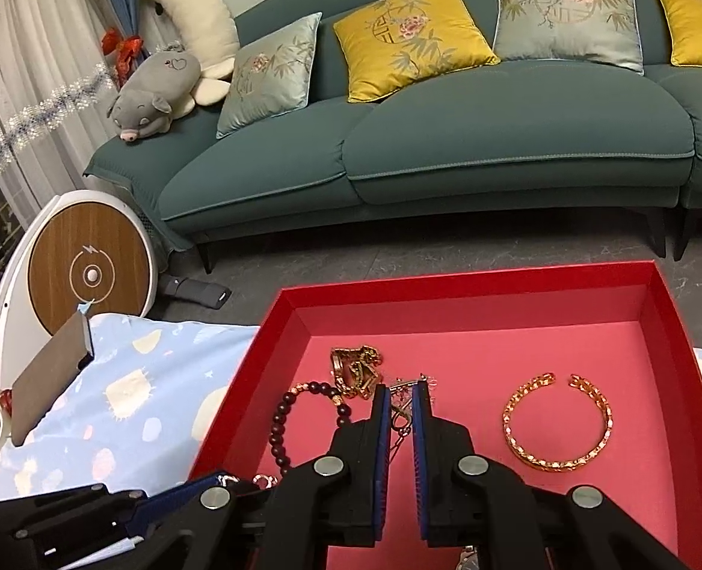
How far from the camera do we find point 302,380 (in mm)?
248

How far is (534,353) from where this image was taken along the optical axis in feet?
0.644

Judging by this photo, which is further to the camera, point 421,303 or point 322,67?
point 322,67

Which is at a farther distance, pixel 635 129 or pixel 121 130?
pixel 121 130

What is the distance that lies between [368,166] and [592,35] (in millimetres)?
680

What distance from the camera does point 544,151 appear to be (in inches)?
21.32

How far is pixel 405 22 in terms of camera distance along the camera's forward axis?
0.843 metres

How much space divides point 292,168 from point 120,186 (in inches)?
28.31

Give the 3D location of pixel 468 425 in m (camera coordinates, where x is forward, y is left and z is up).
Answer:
(0.182, -0.062, -0.076)

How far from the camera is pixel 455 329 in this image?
0.229 m

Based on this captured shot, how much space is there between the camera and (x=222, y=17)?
1.292 meters

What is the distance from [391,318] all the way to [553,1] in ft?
3.220

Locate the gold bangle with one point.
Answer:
(557, 425)

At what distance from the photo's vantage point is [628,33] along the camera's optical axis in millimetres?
568

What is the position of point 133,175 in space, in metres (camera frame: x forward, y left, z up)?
(1.049, 0.739, 0.365)

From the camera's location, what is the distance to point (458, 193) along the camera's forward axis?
67.7 centimetres

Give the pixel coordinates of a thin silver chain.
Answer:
[400,419]

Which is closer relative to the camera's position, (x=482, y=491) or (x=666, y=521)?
(x=482, y=491)

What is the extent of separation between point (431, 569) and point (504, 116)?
66.8 cm
